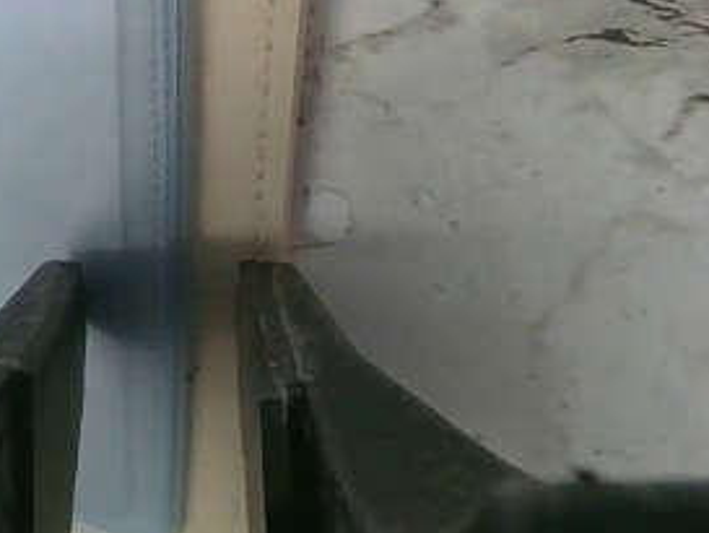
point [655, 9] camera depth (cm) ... 12.7
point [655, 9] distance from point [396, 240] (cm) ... 4.3
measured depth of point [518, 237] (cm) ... 14.3
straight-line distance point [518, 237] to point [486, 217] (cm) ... 0.5
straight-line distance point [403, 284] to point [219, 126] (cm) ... 3.2
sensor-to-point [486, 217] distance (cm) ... 14.3
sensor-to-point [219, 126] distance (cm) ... 14.1
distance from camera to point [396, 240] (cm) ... 14.7
